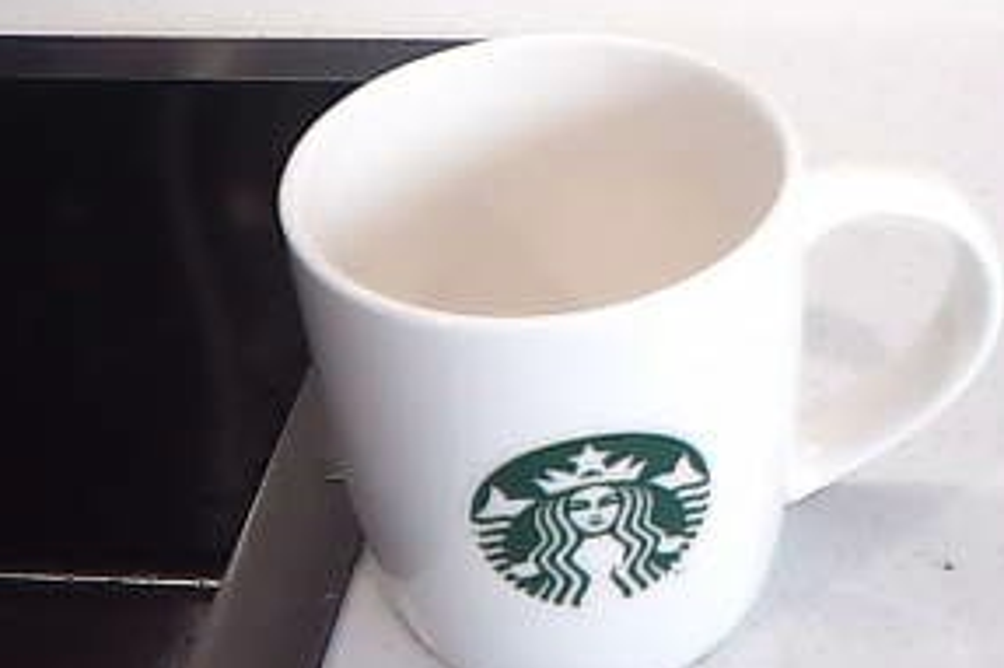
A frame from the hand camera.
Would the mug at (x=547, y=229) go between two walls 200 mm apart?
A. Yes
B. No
A
